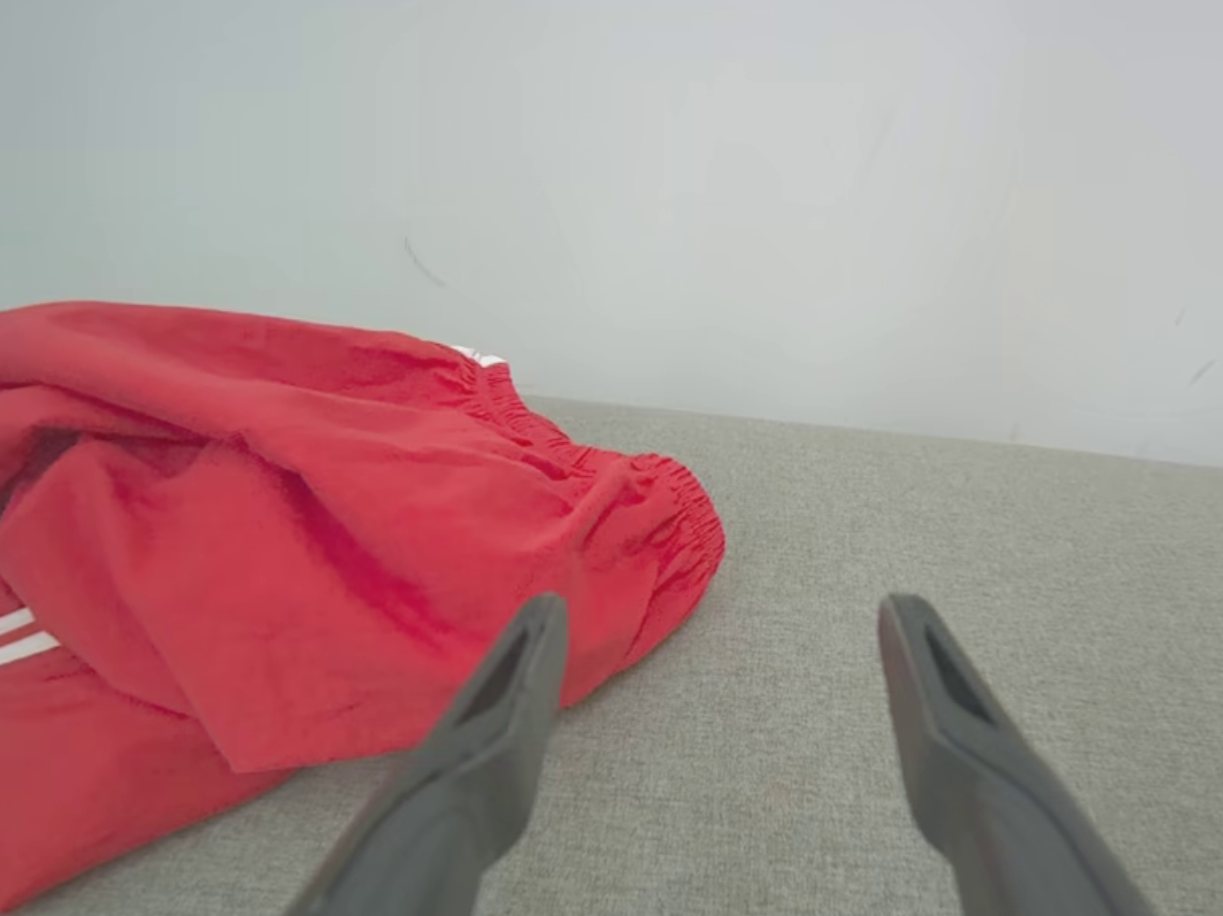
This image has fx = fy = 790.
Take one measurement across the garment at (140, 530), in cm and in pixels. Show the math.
Physical size ≈ 14.6 cm
Endpoints: (57, 303), (239, 801)
Apparent size = √((239 - 57)² + (801 - 303)²) = 530 px
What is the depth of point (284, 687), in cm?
18.6
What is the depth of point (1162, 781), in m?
0.233
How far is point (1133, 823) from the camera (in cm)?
22.1
